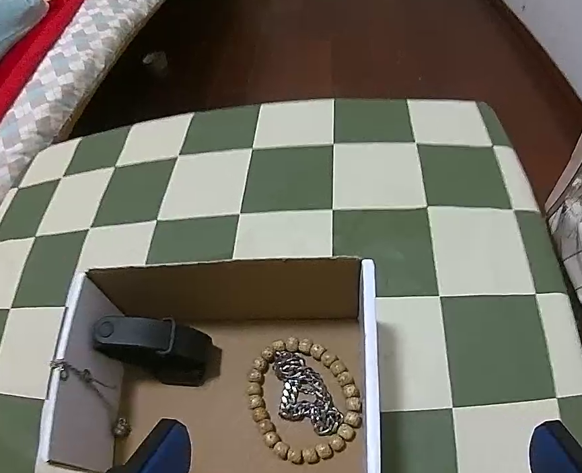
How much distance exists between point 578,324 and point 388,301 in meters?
0.53

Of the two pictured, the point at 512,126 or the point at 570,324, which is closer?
the point at 570,324

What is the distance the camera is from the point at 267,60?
135.4 cm

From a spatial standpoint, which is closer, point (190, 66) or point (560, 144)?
point (560, 144)

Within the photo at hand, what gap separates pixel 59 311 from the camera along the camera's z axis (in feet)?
1.04

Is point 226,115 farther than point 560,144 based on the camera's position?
No

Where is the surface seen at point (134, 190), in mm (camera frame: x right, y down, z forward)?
(-153, -49, 384)

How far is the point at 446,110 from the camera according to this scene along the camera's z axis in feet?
1.31

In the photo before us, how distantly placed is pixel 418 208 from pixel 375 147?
0.08 metres

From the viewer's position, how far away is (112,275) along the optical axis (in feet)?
0.80

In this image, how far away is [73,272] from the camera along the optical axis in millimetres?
338

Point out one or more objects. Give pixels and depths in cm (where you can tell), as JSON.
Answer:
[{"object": "thick chain", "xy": [305, 394]}, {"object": "box", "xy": [373, 374], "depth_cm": 18.0}, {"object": "thin chain", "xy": [85, 377]}, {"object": "table", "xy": [295, 172], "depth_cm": 36.4}]

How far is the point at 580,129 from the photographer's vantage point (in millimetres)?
1007

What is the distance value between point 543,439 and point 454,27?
171.8 centimetres

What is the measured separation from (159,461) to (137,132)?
420 mm

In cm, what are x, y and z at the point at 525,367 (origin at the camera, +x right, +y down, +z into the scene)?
(15.6, 8.5, 23.5)

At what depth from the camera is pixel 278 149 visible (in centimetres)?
38.6

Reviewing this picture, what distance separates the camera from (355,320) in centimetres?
27.2
